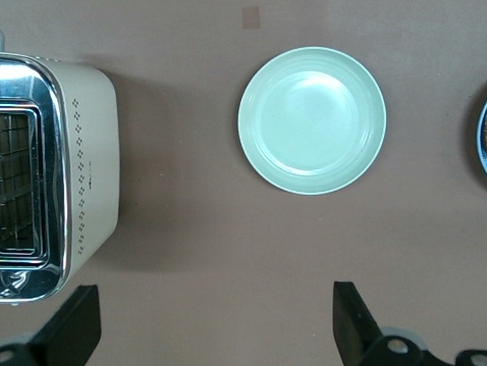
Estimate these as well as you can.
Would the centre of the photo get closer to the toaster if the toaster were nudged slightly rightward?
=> yes
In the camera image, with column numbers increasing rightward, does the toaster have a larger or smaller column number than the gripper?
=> smaller
